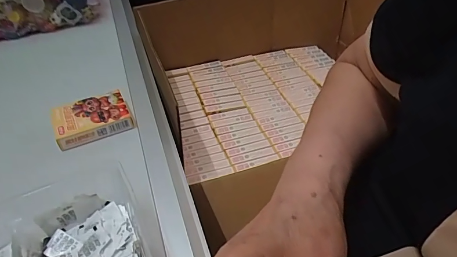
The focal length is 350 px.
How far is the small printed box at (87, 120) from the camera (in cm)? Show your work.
Edge pixels: (54, 132), (129, 109)
Physical size ≈ 10.1 cm
Size in the image = √((129 - 54)² + (132 - 109)²) = 78 px
Distance = focal length · physical size / size in the image = 350 · 10.1 / 78 = 45.3 cm
